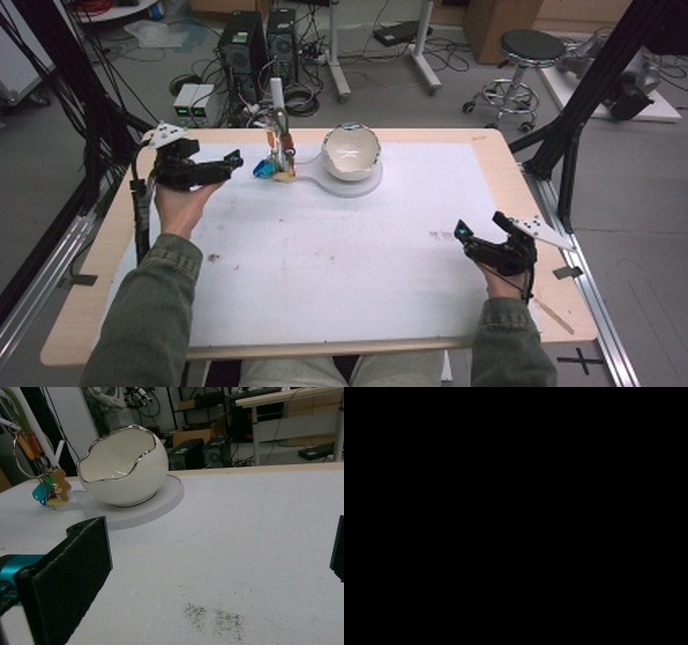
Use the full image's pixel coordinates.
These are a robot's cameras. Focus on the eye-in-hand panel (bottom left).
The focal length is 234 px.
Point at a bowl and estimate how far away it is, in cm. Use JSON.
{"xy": [121, 468], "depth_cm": 39.9}
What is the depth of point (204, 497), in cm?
36.8
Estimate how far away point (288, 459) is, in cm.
208.2
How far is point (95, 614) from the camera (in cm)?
21.0
